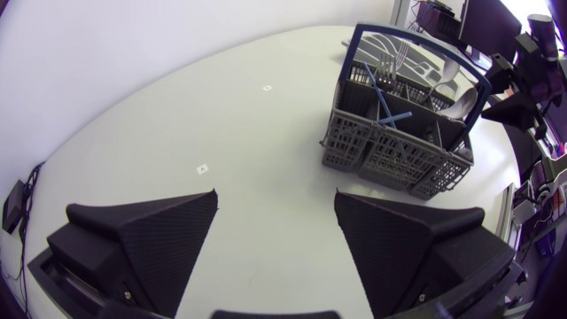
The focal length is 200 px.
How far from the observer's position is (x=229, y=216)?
0.27m

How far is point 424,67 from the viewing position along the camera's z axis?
47.8cm

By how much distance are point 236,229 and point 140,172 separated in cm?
21.4

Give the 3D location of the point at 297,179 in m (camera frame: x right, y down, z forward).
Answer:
(0.033, 0.053, 0.300)

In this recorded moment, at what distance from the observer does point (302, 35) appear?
0.64m

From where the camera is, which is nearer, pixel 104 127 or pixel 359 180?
pixel 359 180

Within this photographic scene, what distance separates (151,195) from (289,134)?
265 mm

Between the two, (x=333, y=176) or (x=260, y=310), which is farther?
(x=333, y=176)

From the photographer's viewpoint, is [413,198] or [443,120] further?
[413,198]

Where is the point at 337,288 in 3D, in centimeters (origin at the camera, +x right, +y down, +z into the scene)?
(8.0, 18.3, 19.9)

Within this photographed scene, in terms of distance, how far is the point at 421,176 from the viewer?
238 millimetres

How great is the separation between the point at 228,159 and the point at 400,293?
30.8cm

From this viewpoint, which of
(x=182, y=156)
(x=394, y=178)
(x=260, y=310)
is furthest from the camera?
(x=182, y=156)

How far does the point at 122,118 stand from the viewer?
40.5 centimetres

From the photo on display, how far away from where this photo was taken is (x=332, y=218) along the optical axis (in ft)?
0.85

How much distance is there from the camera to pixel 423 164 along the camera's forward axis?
0.22 metres

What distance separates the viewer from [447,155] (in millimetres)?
192

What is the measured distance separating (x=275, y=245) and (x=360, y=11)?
1.12m

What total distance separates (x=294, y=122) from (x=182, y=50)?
1.358 ft

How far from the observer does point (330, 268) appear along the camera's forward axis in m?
0.22

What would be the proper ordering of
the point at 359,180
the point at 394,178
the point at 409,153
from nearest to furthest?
1. the point at 409,153
2. the point at 394,178
3. the point at 359,180

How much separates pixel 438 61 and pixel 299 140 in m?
0.81

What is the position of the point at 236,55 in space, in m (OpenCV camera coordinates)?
(-0.116, -0.266, 0.550)
